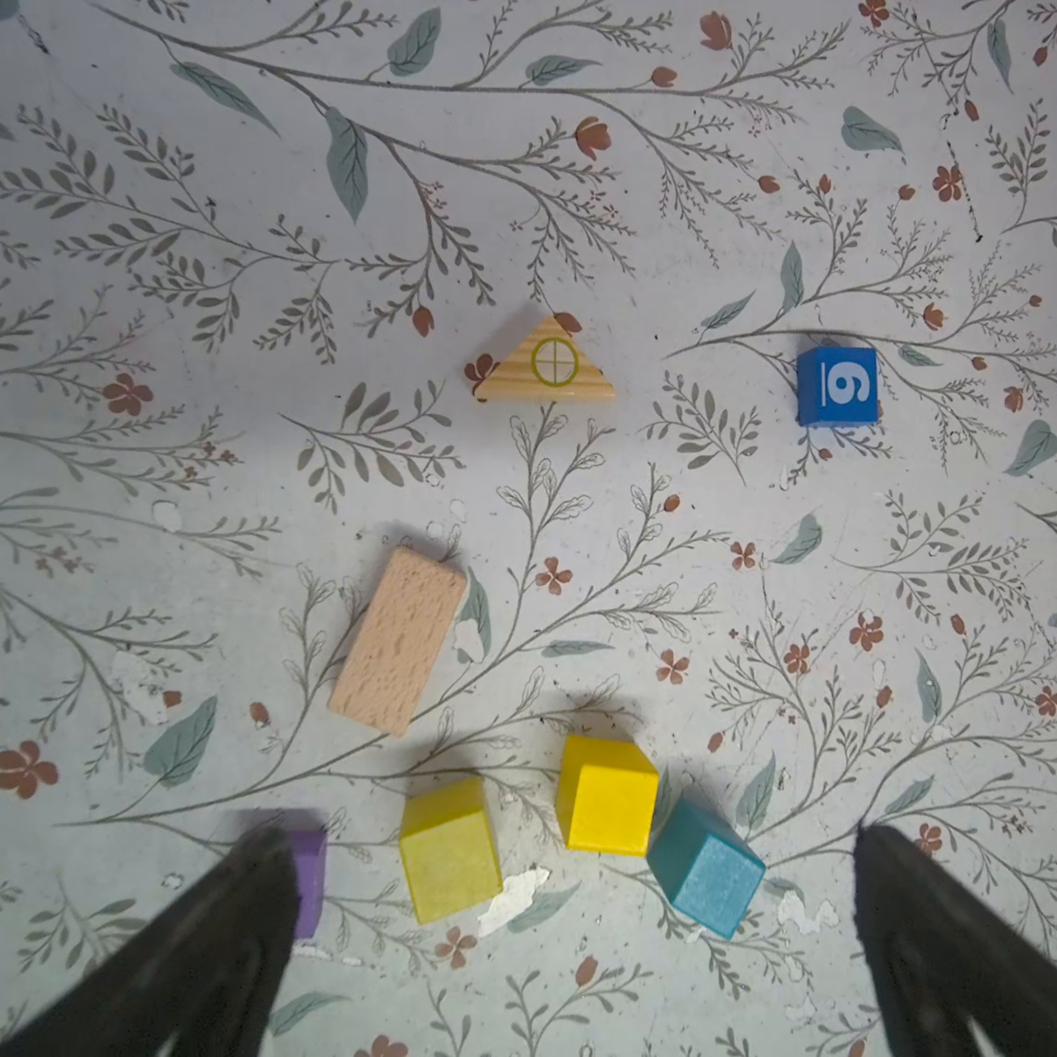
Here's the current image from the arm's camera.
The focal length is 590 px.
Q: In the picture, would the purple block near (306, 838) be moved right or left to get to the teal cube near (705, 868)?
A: right
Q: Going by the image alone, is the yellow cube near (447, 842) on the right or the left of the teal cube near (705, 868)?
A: left
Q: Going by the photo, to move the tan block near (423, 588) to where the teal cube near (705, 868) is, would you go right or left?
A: right
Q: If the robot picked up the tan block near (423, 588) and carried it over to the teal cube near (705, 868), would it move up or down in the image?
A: down
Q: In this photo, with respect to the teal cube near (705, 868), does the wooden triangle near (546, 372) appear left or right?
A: left
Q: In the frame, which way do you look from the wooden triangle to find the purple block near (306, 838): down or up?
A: down
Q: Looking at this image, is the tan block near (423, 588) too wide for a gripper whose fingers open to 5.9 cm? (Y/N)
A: N
